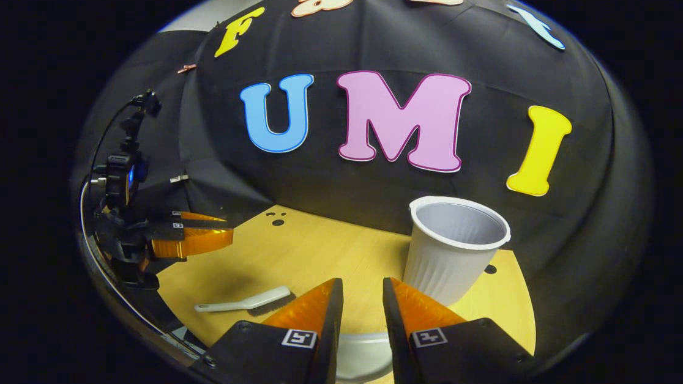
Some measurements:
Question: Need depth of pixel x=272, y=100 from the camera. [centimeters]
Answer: 55.9 centimeters

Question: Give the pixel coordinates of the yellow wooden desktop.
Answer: x=312, y=254

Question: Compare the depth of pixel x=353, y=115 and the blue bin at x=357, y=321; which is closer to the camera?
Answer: Not in the image

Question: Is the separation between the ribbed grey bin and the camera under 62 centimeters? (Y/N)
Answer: Y

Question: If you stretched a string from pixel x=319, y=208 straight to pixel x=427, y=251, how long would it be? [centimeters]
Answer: 52.3 centimeters

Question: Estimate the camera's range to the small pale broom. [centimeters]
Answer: 32.7 centimeters

